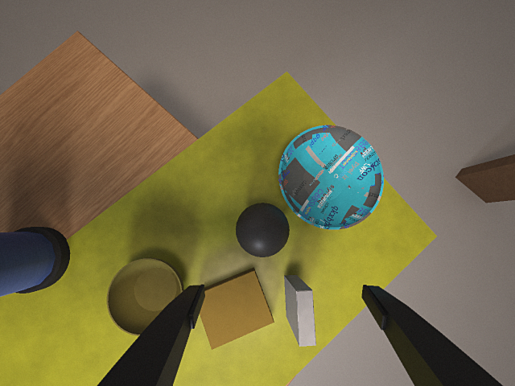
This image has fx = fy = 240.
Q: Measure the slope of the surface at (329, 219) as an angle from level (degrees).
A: 43
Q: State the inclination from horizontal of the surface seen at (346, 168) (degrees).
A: 28
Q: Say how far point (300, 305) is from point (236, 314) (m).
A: 0.102
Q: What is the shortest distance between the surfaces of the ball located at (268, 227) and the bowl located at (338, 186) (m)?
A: 0.012
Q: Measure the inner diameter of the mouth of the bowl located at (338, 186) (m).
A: 0.147
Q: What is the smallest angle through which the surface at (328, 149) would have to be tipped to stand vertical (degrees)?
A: 59
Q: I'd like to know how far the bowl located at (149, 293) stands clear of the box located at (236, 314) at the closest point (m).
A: 0.012
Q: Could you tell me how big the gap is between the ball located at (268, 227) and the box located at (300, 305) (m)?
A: 0.040
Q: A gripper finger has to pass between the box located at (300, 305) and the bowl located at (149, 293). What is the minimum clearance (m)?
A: 0.140
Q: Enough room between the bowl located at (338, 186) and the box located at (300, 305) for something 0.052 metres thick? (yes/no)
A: Yes
